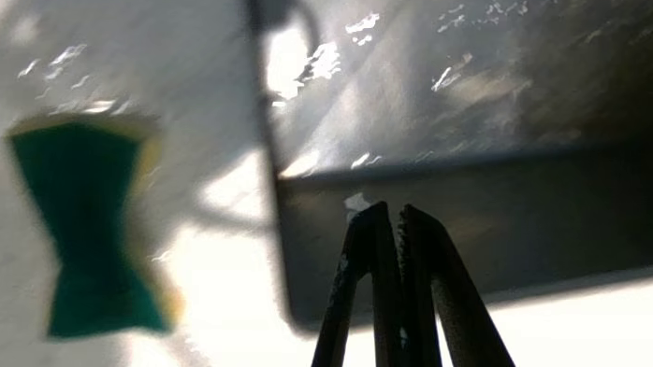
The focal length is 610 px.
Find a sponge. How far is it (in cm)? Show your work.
Position in the image: (94, 230)
Endpoints: (79, 114), (102, 334)
Apparent size = √((102 - 79)² + (334 - 114)²) = 221 px
True size ≈ 10.1 cm
Depth = focal length × true size / apparent size = 610 × 10.1 / 221 = 27.9 cm
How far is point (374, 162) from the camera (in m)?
0.496
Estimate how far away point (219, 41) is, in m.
0.247
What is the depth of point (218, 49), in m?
0.248
